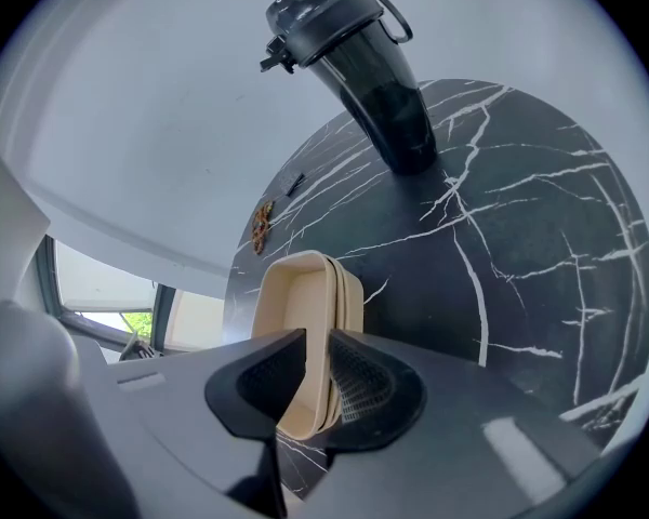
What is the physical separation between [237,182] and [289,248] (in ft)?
1.135

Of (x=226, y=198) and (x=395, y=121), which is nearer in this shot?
(x=395, y=121)

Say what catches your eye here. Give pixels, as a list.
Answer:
- tall black bottle (375,80)

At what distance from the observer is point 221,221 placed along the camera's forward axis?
0.482 metres

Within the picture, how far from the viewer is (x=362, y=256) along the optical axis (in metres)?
0.191

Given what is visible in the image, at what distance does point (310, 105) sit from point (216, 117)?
0.951 ft

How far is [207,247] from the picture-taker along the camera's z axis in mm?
493

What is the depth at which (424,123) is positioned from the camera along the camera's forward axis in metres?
0.125

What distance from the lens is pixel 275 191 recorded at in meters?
0.439

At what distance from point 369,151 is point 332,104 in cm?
34.2

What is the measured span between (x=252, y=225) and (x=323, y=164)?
282 millimetres

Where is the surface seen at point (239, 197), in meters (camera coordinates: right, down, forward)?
(-0.281, -0.205, 0.480)

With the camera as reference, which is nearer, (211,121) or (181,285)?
(211,121)

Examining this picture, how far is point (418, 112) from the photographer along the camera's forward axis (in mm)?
115

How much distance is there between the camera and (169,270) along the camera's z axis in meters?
0.419

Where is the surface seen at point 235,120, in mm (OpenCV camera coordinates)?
(-257, -403, 344)

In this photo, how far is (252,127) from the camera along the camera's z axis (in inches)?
14.93
